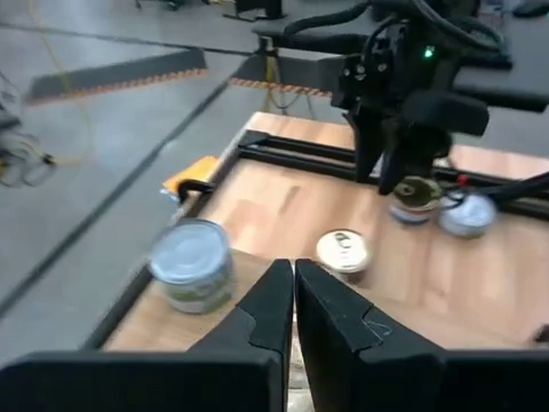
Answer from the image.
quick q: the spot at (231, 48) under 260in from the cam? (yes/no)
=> yes
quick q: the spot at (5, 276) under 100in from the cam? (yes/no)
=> yes
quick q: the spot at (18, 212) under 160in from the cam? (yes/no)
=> yes
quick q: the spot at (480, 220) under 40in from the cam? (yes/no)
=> yes
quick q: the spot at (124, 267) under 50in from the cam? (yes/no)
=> no
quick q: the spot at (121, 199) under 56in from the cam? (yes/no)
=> no
